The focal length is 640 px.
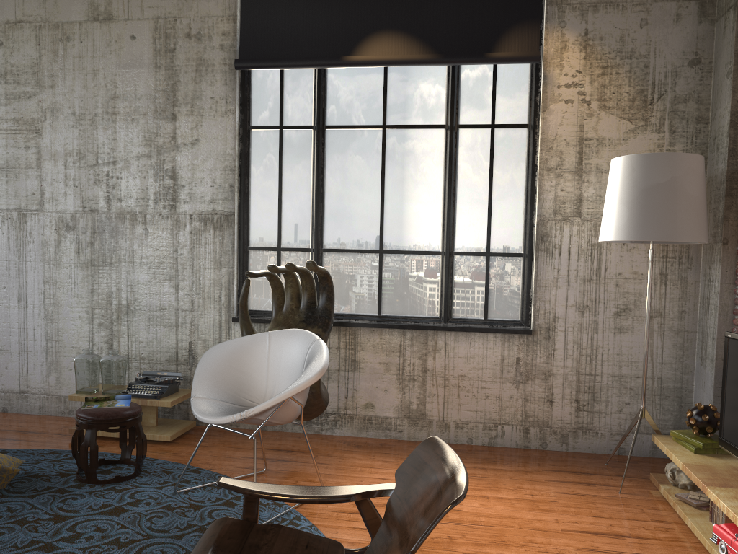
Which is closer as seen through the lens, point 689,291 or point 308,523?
point 308,523

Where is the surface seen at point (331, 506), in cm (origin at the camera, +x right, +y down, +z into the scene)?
(-23, 128, 392)

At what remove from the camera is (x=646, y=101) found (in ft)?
16.1

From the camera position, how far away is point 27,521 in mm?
3581

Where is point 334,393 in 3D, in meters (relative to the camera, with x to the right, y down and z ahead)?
(-0.30, 0.81, 5.42)

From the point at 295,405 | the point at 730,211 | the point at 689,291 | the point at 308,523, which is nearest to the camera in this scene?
the point at 308,523

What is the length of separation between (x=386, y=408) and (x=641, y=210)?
8.26ft

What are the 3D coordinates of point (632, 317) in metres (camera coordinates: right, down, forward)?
(2.07, 0.15, 5.01)

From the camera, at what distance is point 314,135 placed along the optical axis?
5.41m

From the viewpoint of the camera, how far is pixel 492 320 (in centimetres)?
527

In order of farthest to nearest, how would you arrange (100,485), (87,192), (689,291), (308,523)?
1. (87,192)
2. (689,291)
3. (100,485)
4. (308,523)

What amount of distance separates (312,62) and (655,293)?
3.27 meters

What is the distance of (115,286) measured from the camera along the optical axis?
567cm

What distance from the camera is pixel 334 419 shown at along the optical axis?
5437mm

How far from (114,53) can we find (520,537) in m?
5.02

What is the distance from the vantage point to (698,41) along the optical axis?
15.8 feet

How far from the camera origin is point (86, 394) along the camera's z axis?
516cm

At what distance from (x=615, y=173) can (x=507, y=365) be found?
172cm

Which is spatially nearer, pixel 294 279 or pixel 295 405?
pixel 295 405

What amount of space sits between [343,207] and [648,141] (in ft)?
8.06

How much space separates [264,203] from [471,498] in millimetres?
2980

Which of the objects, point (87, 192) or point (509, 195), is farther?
point (87, 192)

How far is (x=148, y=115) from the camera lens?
18.1ft
